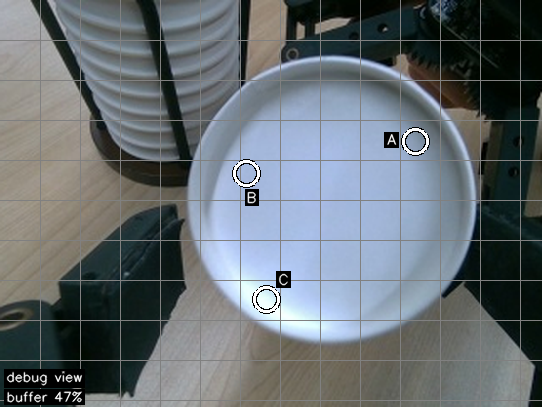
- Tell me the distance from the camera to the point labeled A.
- 7.6 centimeters
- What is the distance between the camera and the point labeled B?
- 9.6 centimeters
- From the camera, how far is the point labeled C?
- 9.5 centimeters
